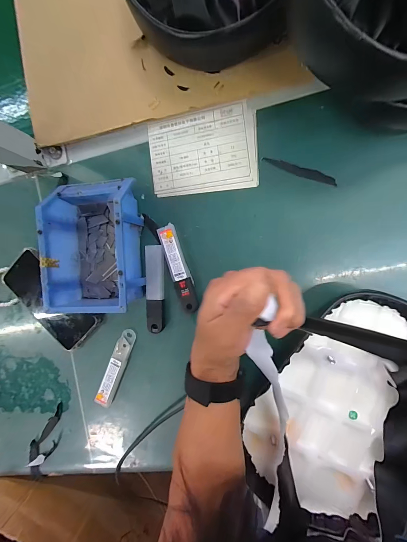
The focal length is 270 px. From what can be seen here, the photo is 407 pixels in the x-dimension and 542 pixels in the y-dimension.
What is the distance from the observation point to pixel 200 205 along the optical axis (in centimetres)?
38.2

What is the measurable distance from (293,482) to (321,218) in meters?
0.33

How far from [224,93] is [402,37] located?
0.672 feet

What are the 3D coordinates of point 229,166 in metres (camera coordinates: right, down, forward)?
(0.037, -0.146, 0.373)

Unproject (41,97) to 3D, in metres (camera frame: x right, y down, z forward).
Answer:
(-0.234, -0.252, 0.387)

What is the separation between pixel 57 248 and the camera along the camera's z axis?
1.211 ft

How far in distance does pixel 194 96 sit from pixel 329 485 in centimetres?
52.7

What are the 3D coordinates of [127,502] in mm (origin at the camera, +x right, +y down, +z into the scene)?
(-146, 445, 512)

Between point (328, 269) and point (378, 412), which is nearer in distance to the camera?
point (378, 412)

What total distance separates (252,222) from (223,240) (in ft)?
0.15

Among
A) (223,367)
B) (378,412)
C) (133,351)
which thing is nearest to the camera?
(223,367)

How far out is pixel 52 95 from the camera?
0.38m

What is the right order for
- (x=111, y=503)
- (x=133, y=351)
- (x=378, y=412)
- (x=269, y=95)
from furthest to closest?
1. (x=111, y=503)
2. (x=133, y=351)
3. (x=269, y=95)
4. (x=378, y=412)

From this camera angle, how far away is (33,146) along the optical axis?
15.55 inches

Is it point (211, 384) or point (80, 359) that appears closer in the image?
point (211, 384)

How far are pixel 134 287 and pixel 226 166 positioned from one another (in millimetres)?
212

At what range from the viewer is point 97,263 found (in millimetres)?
404

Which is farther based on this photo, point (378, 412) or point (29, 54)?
point (29, 54)

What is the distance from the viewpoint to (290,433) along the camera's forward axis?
0.32m

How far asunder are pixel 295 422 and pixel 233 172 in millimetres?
330

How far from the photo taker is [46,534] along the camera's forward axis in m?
0.42

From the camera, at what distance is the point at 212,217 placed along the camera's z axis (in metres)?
0.38

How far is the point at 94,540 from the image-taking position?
1.514ft
